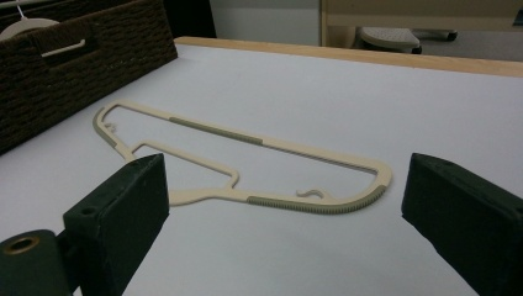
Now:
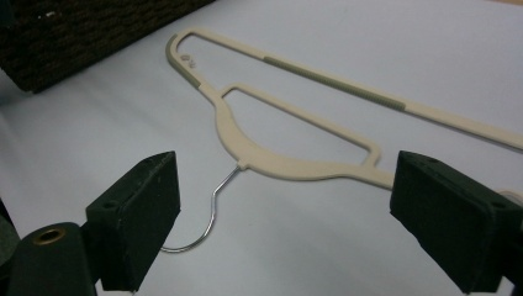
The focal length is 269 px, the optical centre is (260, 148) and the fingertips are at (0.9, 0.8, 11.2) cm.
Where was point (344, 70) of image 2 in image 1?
[227, 120]
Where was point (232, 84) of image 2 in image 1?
[141, 141]
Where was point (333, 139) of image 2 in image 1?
[207, 172]
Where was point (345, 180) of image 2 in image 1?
[212, 200]
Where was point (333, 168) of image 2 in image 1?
[203, 192]
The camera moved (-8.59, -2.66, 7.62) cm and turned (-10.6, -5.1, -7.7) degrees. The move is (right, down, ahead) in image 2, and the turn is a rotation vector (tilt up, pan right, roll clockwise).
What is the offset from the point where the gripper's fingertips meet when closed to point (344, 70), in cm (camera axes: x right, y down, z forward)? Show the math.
Match in image 1: (227, 120)
Lens distortion: small
Corrected for the turn = (227, 120) rotated by (10.6, 5.1, 7.7) degrees = (258, 66)
Parallax in x = 258 - 344 = -86 px
Pixels from centre = 258 - 260 = -2 px
Depth = (focal length · move right - pixels from centre · move ahead) / parallax = (269 · (-8.59) - (-2) · 7.62) / (-86) = (-2310.71 - (-15.24)) / (-86) = -2295.47 / (-86) = 26.7 cm
Right of the camera = (x - centre x) · depth / focal length = (344 - 260) · 26.7 / 269 = 8.3 cm
Down from the camera = (y - centre y) · depth / focal length = (70 - 148) · 26.7 / 269 = -7.7 cm
Offset = (right, down, depth) - fingertips = (8.3, -7.7, 26.7) - (0.9, 0.8, 11.2) = (7.4, -8.5, 15.5) cm
Between the fingers? no
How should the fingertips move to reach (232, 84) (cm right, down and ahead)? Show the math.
Match in image 1: (141, 141)
Lens distortion: small
Corrected for the turn = (141, 141) rotated by (10.6, 5.1, 7.7) degrees = (171, 77)
Parallax in x = 171 - 232 = -61 px
Pixels from centre = 171 - 260 = -89 px
Depth = (focal length · move right - pixels from centre · move ahead) / parallax = (269 · (-8.59) - (-89) · 7.62) / (-61) = (-2310.71 - (-678.18)) / (-61) = -1632.53 / (-61) = 26.8 cm
Right of the camera = (x - centre x) · depth / focal length = (232 - 260) · 26.8 / 269 = -2.8 cm
Down from the camera = (y - centre y) · depth / focal length = (84 - 148) · 26.8 / 269 = -6.4 cm
Offset = (right, down, depth) - fingertips = (-2.8, -6.4, 26.8) - (0.9, 0.8, 11.2) = (-3.7, -7.2, 15.6) cm
Between the fingers? no
